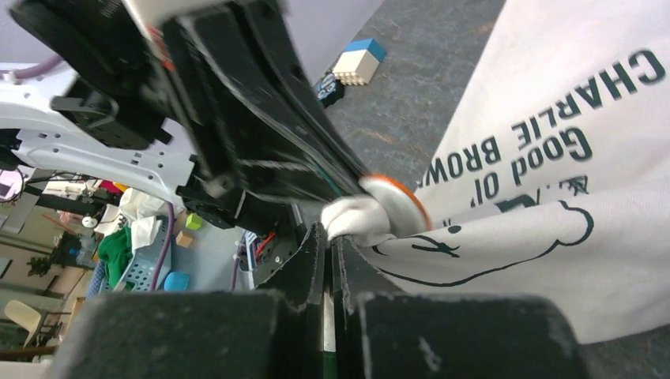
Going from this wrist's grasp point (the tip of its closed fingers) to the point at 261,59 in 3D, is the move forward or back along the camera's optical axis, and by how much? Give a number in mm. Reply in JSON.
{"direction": "forward", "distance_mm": 22}

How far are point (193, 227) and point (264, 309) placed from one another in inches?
31.21

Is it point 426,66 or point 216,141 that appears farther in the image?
point 426,66

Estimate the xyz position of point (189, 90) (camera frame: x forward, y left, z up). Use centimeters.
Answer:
(16.5, 7.0, 4.9)

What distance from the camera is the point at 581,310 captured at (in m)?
0.185

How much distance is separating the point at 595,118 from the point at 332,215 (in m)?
0.232

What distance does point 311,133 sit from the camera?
168 millimetres

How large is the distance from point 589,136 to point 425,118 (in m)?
0.175

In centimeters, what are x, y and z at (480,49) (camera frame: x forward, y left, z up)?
(38.6, -16.8, 16.1)

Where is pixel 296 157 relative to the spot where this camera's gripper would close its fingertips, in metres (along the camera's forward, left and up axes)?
(0.029, 0.018, 0.034)

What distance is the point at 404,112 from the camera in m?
0.433

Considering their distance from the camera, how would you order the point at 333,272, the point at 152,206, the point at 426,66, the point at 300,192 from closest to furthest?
the point at 333,272
the point at 300,192
the point at 426,66
the point at 152,206

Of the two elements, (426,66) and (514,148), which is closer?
(514,148)

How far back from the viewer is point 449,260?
0.154 metres

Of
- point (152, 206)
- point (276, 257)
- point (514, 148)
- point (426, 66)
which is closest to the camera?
point (514, 148)

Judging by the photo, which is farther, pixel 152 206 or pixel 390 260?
pixel 152 206

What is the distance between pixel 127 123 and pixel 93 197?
47.67 inches

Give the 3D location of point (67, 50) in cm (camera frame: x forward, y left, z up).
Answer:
(19.9, 15.6, 8.3)

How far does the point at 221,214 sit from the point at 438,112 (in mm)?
295

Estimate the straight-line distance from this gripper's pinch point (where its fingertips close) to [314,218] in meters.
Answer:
0.328

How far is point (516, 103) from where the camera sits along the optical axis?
12.32 inches

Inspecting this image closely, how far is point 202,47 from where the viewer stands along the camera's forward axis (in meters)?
0.152

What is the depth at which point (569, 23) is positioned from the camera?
1.001 ft

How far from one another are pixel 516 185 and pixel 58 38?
1.060ft

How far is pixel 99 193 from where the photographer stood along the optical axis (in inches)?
48.64

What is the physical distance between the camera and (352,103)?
1.729ft

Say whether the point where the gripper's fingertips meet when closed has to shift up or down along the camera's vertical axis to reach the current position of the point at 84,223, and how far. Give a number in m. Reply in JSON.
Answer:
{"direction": "down", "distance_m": 0.101}
